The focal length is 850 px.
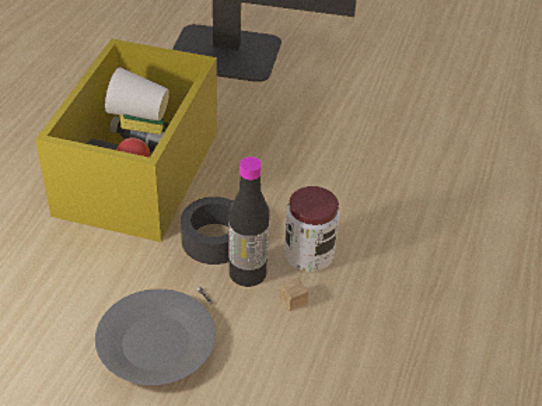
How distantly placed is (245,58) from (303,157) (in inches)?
12.71

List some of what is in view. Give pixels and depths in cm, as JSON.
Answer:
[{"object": "block", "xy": [293, 294], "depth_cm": 128.2}, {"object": "cup", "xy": [136, 95], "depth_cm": 141.1}, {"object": "plate", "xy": [154, 336], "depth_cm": 124.8}]

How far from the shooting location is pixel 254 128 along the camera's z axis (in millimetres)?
1619

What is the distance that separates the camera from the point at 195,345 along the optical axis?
1235mm

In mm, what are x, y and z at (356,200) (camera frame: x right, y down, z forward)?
(148, -4, 1483)

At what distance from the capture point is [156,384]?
1.17m

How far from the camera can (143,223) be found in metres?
1.37

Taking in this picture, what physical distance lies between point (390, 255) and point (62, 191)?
0.55 meters

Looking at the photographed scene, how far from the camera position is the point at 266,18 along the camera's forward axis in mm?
1903

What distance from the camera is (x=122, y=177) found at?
131.3 centimetres

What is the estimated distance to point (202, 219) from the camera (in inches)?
55.55

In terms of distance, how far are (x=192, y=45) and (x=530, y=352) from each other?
37.28 inches

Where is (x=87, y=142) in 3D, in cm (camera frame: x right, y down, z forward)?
(-32.3, -10.7, 148.0)

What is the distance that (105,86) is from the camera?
59.33 inches
